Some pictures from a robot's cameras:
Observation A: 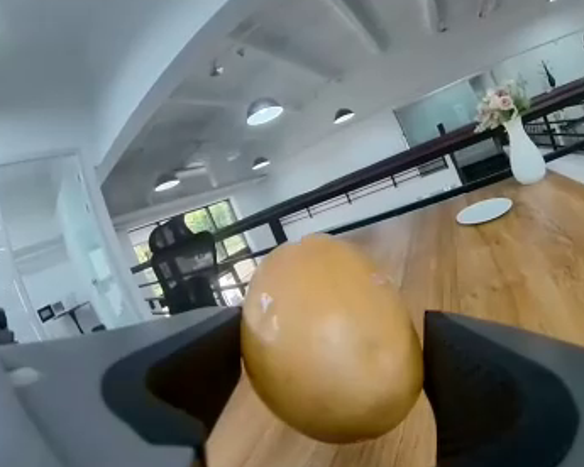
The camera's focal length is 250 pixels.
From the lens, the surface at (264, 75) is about 445 cm away.
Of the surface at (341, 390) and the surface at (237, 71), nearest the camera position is the surface at (341, 390).
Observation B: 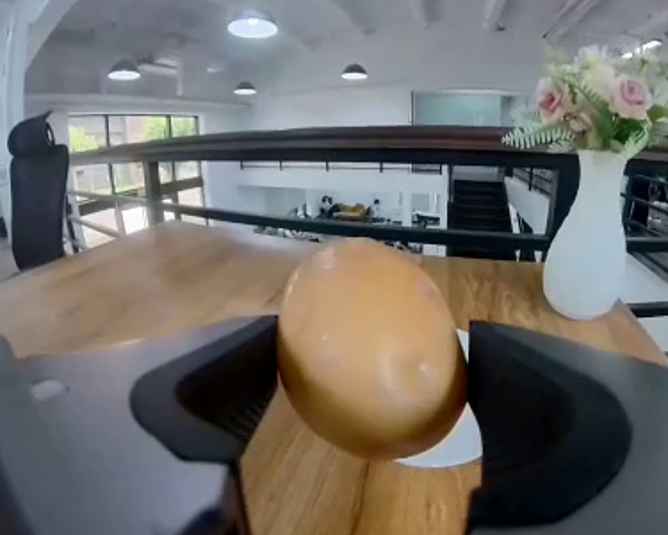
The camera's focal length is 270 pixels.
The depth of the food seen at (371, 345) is 8 cm.
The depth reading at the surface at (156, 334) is 32 cm.
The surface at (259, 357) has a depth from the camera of 9 cm.
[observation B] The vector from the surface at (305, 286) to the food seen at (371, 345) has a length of 3 cm.
